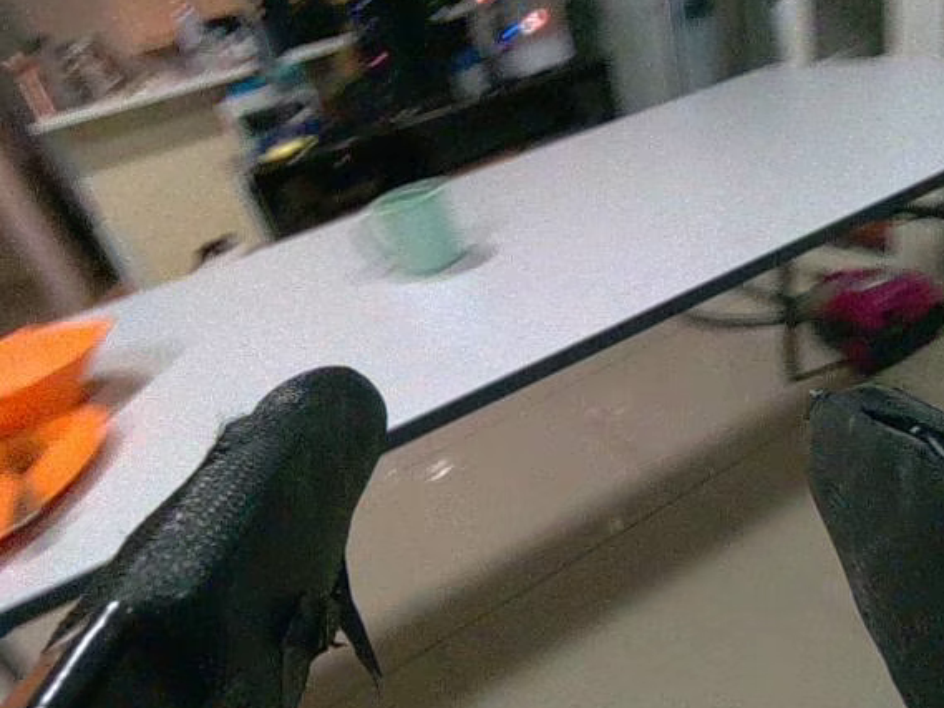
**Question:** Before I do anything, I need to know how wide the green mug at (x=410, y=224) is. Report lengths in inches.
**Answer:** Approximately 3.2 inches.

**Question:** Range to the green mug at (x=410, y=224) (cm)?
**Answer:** I'd estimate 66.1 centimeters.

